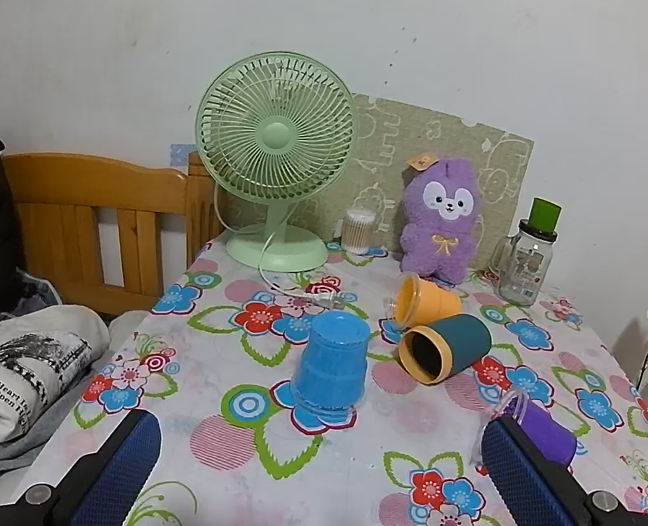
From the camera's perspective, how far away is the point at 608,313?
2.517 ft

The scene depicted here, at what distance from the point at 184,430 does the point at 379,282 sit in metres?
0.40

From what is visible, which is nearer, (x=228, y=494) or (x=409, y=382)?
(x=228, y=494)

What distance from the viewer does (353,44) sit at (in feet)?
2.01

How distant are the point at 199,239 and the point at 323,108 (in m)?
0.38

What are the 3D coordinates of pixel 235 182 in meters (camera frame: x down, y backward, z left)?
(-0.113, -0.521, 0.121)

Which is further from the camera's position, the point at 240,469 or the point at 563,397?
the point at 563,397

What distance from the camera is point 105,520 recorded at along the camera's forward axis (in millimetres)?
64

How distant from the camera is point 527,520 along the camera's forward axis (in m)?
0.07

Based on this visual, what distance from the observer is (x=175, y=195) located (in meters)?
0.70

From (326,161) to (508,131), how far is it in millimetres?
388

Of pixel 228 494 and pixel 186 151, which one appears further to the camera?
pixel 186 151

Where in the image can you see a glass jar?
(530,255)

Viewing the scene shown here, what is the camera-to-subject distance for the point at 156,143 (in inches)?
27.33

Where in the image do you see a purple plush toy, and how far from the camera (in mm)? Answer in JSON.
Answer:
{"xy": [443, 221], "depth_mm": 629}

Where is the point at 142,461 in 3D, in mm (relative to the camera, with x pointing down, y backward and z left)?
(54, -89, 51)

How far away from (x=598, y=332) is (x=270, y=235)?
0.82 m

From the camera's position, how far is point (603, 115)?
1.989ft

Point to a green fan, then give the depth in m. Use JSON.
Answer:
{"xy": [275, 157], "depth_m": 0.493}

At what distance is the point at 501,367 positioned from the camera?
1.471ft
